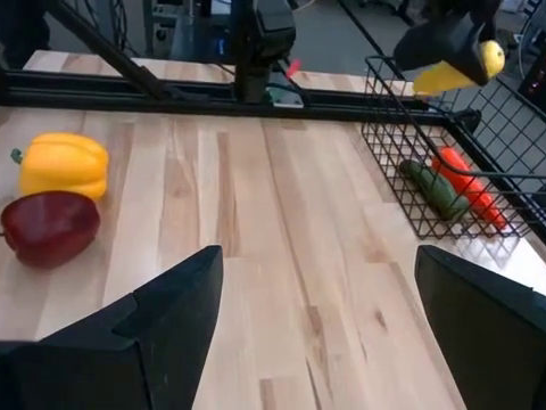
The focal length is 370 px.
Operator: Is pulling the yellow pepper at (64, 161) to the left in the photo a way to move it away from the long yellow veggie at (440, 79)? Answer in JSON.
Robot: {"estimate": "yes"}
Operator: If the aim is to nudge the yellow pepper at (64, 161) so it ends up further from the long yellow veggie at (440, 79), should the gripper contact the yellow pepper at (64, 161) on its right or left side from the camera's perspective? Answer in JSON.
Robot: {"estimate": "right"}
